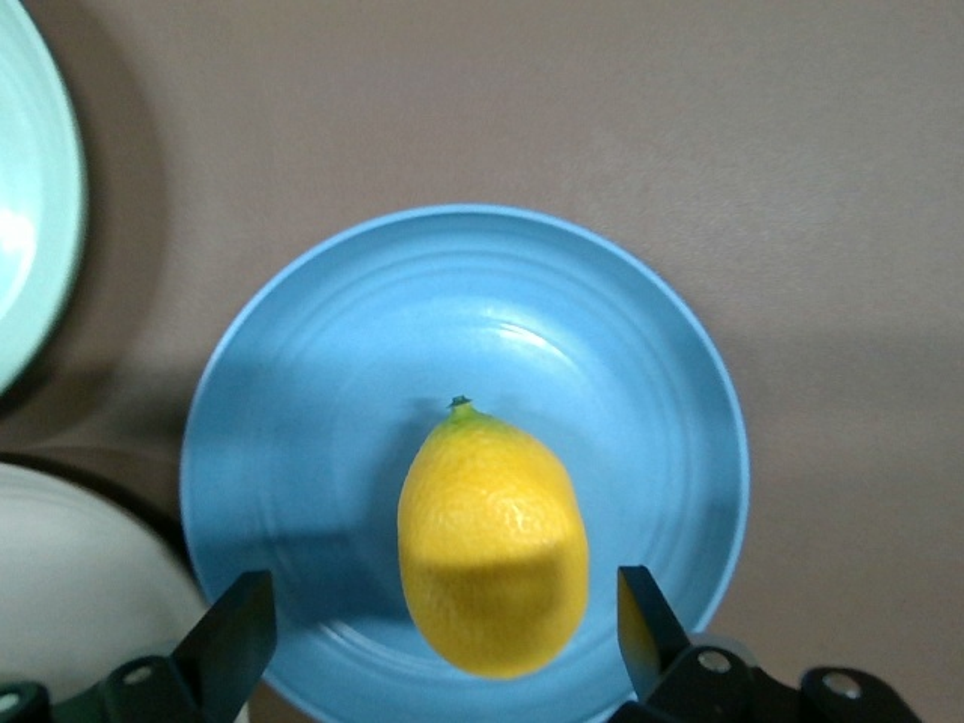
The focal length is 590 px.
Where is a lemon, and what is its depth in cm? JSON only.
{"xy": [493, 549], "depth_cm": 16.8}
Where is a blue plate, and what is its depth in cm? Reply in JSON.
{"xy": [514, 309], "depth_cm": 21.7}
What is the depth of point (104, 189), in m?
0.217
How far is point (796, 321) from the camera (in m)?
0.231
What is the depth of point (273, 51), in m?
0.215
